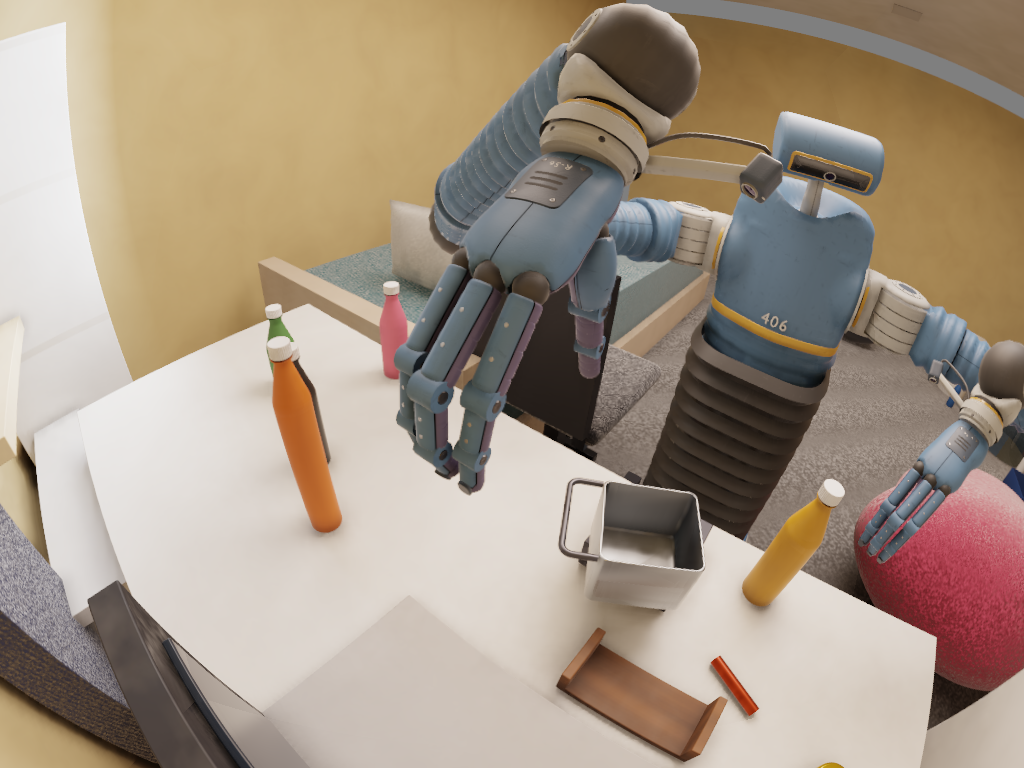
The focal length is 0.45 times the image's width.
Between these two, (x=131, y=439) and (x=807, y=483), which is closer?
(x=131, y=439)

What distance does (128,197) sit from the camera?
54.99 inches

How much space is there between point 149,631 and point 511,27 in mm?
3666

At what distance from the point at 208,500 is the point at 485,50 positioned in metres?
3.17

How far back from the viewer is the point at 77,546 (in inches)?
22.79

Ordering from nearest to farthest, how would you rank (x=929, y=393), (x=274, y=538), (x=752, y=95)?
(x=274, y=538)
(x=929, y=393)
(x=752, y=95)

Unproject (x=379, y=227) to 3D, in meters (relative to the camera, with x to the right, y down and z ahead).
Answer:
(-0.812, -0.959, 2.651)

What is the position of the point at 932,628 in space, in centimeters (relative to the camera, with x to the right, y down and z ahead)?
(126.3, 73.4, 83.8)

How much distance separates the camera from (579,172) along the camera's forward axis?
8.75 inches

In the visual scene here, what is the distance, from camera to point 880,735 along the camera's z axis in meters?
0.34

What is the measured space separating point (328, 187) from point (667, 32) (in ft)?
8.11

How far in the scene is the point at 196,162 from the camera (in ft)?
5.22

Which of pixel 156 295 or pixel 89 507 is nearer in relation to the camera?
pixel 89 507

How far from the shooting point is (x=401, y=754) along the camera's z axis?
360mm

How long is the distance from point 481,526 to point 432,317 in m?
0.49

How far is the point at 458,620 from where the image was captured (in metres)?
0.52

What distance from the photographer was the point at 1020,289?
2669 millimetres

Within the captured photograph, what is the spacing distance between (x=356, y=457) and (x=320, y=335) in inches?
17.76

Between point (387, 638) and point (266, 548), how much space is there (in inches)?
9.10

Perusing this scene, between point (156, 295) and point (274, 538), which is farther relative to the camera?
point (156, 295)

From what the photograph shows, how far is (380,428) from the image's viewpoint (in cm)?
80.1

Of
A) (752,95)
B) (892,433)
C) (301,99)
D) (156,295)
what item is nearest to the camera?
(156,295)

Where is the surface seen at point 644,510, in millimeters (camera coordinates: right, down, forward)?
(169, 161, 560)
